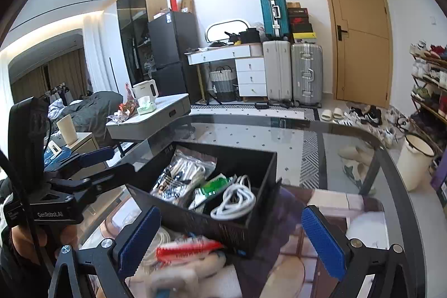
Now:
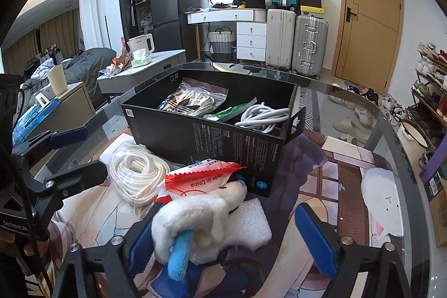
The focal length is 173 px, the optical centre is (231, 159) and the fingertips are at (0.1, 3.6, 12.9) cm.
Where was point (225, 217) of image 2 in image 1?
[194, 283]
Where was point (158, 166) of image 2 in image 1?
[160, 235]
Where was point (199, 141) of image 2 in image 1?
[188, 221]
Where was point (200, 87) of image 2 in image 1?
[192, 156]
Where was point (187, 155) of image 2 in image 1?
[182, 227]
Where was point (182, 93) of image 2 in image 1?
[177, 164]
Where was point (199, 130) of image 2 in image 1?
[185, 215]
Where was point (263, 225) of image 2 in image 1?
[235, 286]
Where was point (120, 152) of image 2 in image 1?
[128, 219]
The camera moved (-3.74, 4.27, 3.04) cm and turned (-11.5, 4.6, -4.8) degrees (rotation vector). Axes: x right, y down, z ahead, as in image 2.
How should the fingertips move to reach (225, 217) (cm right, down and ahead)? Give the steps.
Same point in image 1: (194, 283)
Lens distortion: too large to triangulate
Depth by eye: about 10.8 cm
Right of the camera: about -0.4 cm
Down from the camera: about 3.8 cm
Offset = (right, down, depth) - fingertips = (-0.4, 3.8, 10.8) - (0.1, 3.6, 12.9) = (-0.5, 0.2, -2.1) cm
Between the fingers? yes
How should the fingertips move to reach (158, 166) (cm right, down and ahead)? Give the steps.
Same point in image 1: (160, 235)
Lens distortion: too large to triangulate
Depth by eye: about 17.2 cm
Right of the camera: about -7.8 cm
Down from the camera: about 0.8 cm
Offset = (right, down, depth) - fingertips = (-7.8, 0.8, 17.2) - (0.1, 3.6, 12.9) = (-7.9, -2.8, 4.3) cm
Between the fingers? no
